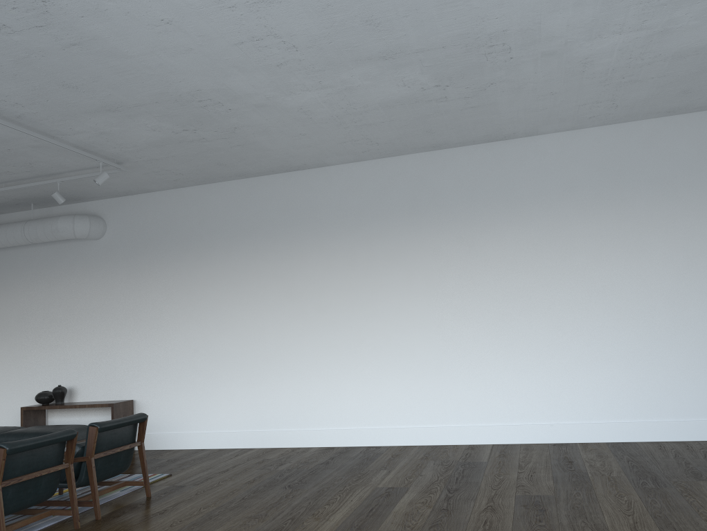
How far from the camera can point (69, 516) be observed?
15.2ft

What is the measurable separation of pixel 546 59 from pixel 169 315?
5.26m

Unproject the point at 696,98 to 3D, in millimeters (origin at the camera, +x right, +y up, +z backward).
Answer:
(3239, 1574, -5806)

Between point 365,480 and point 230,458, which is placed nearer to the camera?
point 365,480

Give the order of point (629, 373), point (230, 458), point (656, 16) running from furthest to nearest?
point (230, 458) → point (629, 373) → point (656, 16)

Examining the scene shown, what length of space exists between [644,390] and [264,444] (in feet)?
13.6

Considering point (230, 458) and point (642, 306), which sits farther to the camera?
point (230, 458)

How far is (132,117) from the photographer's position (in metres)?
5.33

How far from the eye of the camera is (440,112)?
18.8ft

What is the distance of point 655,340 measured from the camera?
6098 millimetres

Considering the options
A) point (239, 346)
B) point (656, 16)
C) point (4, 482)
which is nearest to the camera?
point (4, 482)

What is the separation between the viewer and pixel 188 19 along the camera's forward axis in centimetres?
380

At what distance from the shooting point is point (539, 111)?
231 inches

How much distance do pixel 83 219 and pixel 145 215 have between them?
759mm

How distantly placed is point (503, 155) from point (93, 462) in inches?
194

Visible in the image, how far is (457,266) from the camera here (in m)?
6.71

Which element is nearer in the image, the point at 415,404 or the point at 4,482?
the point at 4,482

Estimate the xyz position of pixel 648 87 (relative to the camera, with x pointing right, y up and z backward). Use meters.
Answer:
(2.61, 1.57, -5.44)

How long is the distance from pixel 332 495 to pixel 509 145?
13.4 feet

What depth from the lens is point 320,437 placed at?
22.8 feet

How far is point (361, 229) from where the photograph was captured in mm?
7057

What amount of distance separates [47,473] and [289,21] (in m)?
3.41

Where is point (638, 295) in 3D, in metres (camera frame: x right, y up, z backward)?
(2.86, -0.30, -6.18)
